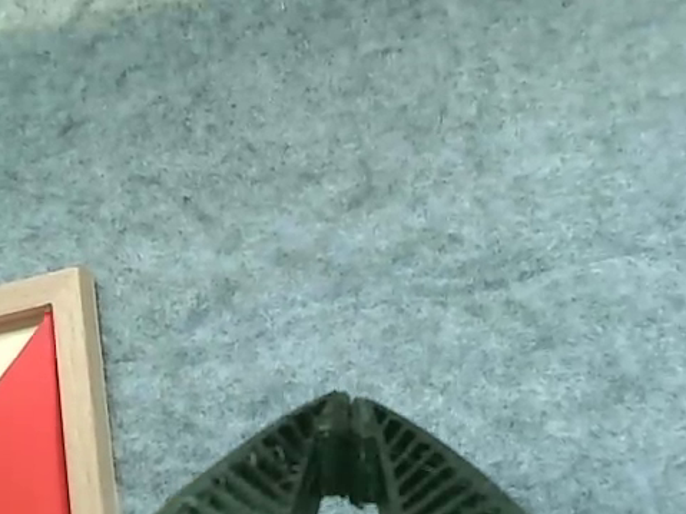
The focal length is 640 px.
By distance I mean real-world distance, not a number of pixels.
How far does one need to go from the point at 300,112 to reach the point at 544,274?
0.098 meters

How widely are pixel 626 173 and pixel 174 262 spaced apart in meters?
0.146

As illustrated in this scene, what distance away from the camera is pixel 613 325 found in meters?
0.182

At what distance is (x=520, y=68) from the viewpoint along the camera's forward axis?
8.41 inches

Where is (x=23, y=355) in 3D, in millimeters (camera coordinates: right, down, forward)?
(-97, 30, 204)

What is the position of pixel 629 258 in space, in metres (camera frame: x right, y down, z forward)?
(0.086, 0.000, 0.188)

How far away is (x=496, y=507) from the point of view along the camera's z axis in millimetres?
92

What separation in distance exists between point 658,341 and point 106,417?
165 mm

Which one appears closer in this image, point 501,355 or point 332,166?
point 501,355

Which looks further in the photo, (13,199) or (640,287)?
(13,199)

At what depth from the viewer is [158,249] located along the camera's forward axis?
216mm

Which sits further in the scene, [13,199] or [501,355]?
[13,199]

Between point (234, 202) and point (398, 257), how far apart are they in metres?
0.058

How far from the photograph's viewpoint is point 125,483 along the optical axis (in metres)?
0.195

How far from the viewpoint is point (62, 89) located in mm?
243

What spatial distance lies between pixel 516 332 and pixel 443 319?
2.2cm

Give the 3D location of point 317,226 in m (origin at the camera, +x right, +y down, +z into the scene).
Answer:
(-0.008, -0.010, 0.209)

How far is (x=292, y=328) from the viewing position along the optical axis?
200 millimetres

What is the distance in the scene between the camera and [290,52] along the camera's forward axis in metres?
0.231

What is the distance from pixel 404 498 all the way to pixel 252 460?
2.5 centimetres

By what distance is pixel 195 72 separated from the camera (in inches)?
9.25
